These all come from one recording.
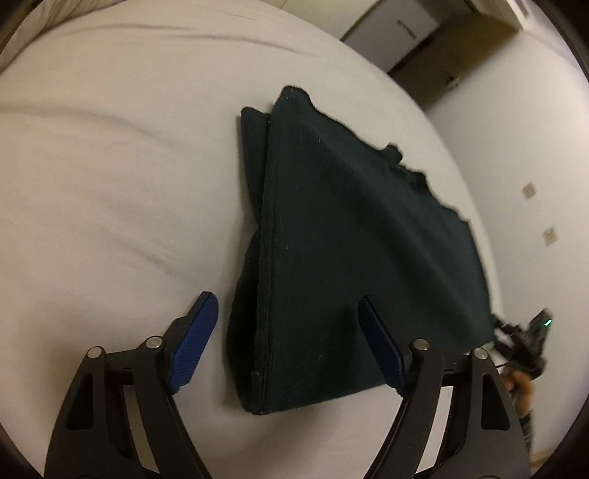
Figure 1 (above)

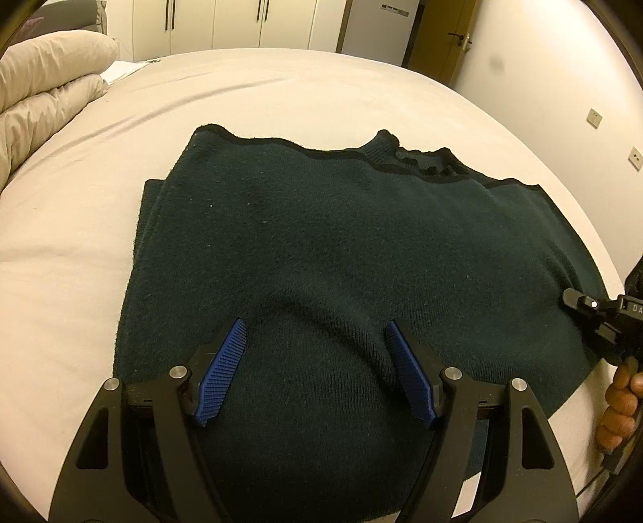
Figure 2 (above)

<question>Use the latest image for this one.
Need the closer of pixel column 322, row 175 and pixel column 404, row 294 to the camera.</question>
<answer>Pixel column 404, row 294.</answer>
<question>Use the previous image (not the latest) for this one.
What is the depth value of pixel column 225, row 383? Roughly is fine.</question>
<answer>About 9 centimetres.</answer>
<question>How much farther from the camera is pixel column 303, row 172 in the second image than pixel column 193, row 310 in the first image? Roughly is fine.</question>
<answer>7 centimetres.</answer>
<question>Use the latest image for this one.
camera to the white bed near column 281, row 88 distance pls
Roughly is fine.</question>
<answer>About 35 centimetres.</answer>
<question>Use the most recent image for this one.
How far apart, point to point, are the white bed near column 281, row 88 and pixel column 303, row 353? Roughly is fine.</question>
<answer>About 42 centimetres.</answer>
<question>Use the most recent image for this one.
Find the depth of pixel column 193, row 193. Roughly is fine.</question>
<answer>About 12 centimetres.</answer>
